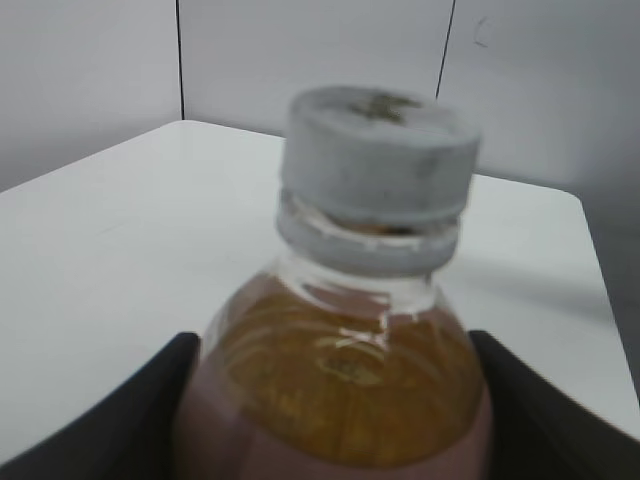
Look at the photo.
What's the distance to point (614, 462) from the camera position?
Around 69 millimetres.
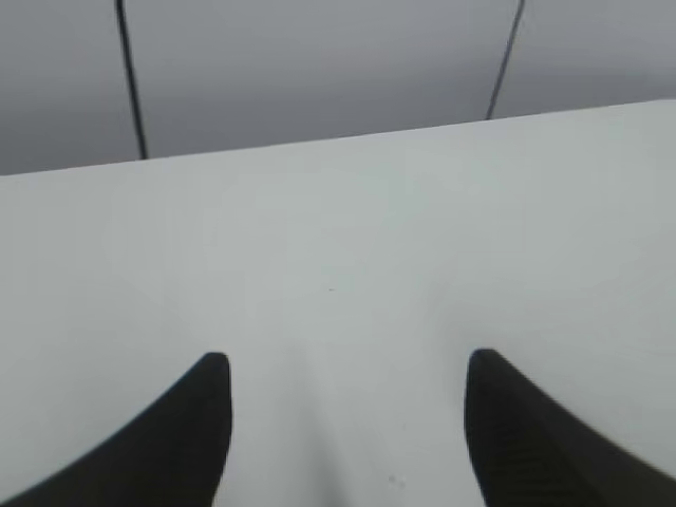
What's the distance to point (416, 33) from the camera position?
Around 463 millimetres.
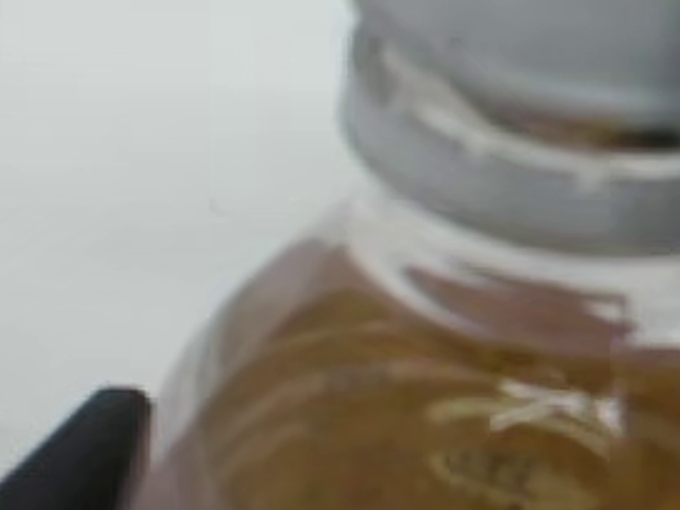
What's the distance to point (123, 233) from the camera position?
Around 399 millimetres.
